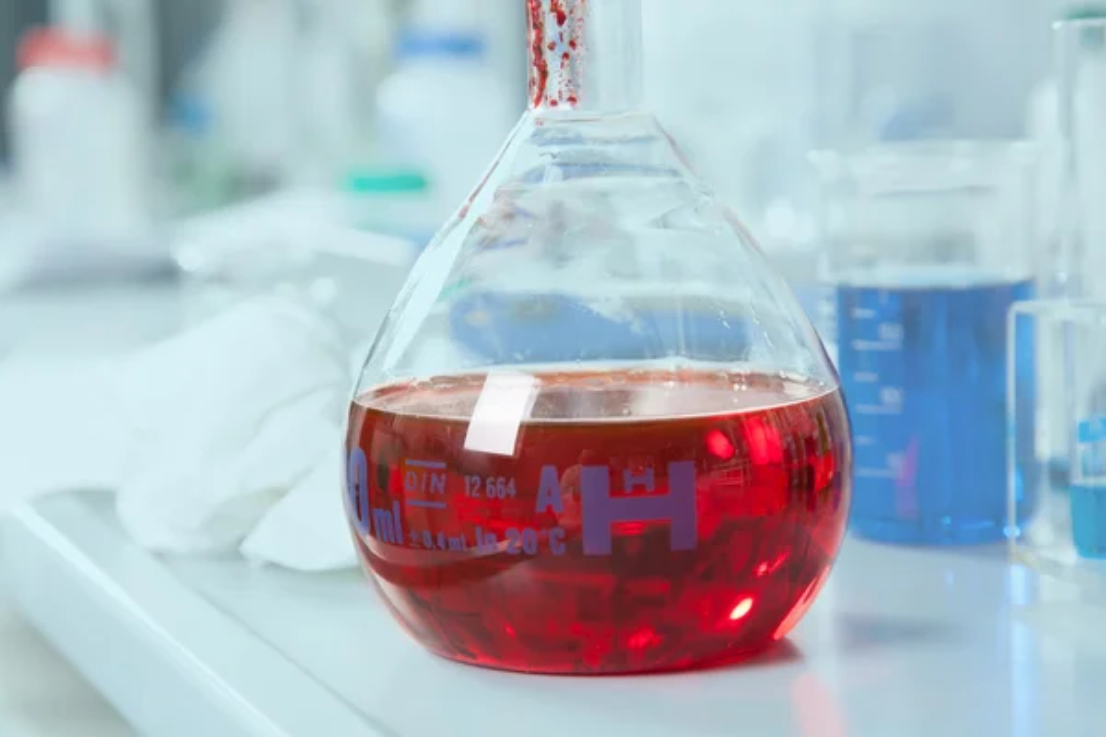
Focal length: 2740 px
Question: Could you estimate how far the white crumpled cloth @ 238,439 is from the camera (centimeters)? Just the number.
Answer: 87.4

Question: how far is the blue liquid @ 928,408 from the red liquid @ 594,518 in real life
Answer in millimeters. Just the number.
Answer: 190

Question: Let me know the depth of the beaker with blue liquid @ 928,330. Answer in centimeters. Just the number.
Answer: 86.3

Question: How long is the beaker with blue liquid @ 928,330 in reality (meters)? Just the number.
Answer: 0.128

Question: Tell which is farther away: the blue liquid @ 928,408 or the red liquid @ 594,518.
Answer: blue liquid

